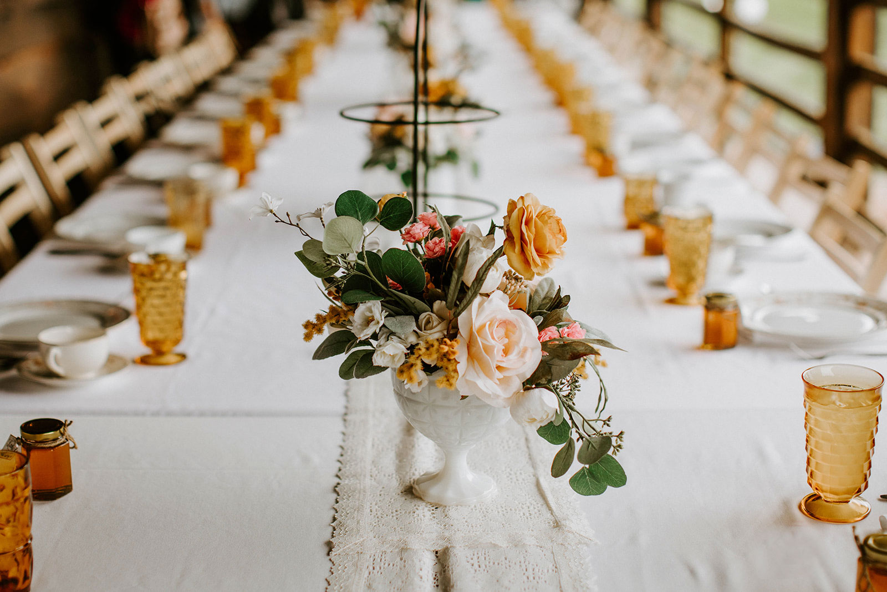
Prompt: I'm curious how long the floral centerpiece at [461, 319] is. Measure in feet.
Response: 1.3 ft

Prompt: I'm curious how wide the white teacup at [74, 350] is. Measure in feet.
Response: 0.3 ft

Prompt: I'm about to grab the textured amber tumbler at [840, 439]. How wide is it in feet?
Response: 0.2 ft

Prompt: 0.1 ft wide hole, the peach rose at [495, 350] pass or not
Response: no

